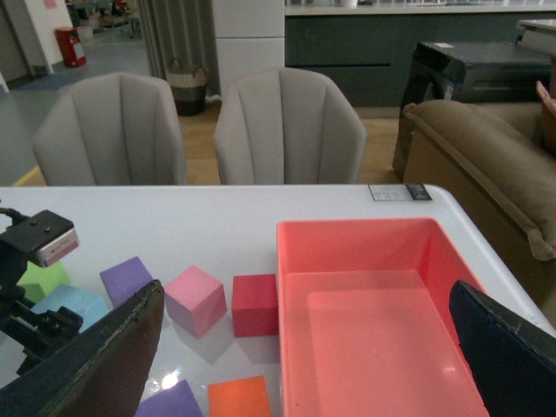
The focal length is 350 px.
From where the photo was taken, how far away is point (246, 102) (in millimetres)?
993

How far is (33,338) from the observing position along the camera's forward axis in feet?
1.025

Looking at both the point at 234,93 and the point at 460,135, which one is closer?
the point at 234,93

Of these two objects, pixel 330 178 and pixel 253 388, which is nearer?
pixel 253 388

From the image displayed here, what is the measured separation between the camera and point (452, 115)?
1352 millimetres

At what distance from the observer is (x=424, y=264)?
570 mm

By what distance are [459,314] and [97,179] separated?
4.092 feet

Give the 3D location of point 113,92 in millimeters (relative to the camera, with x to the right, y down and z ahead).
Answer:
(-502, -366, 1046)

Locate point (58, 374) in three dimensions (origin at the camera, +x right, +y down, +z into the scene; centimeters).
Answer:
(-4.1, 3.0, 6.4)

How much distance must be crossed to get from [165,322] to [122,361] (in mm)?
471

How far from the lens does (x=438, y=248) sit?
0.525 meters

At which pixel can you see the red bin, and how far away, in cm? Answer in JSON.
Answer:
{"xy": [374, 238], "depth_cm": 55.3}

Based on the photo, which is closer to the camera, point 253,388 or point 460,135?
point 253,388

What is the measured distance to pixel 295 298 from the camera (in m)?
0.544

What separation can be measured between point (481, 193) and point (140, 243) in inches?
41.13

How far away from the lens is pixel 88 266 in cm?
60.5

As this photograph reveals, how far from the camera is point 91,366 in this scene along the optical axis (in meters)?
0.067

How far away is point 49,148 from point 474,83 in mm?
1761
